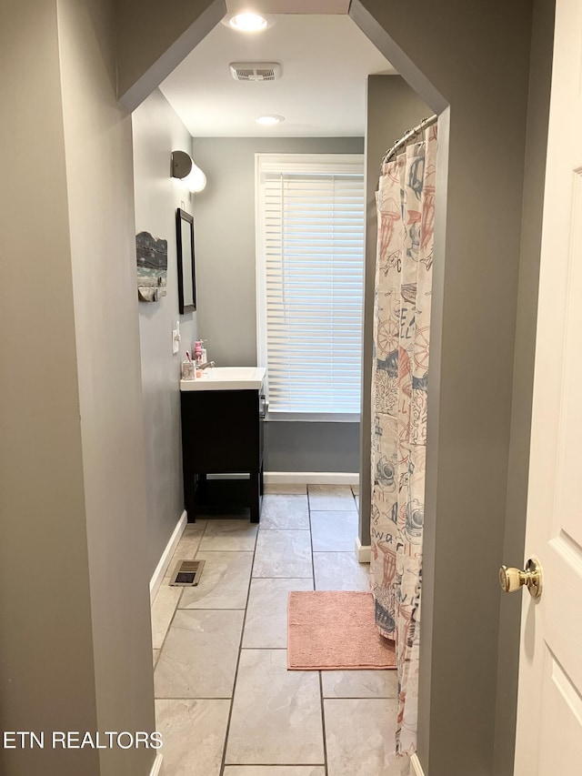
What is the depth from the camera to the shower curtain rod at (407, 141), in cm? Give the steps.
Edge pixels: (380, 164), (437, 116)
Physical span parallel to the image plane: about 26.5 cm
Apparent span = sqrt((437 - 380)^2 + (164 - 116)^2) = 75 px
Focal length: about 600 px
Distance = focal length * physical span / apparent span = 600 * 26.5 / 75 = 212.0 cm
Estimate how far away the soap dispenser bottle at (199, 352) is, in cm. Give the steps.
Edge pixels: (200, 340), (197, 364)
Physical span parallel to the image plane: about 16.3 cm
Apparent span = sqrt((200 - 197)^2 + (364 - 340)^2) = 24 px
Distance = focal length * physical span / apparent span = 600 * 16.3 / 24 = 407.5 cm
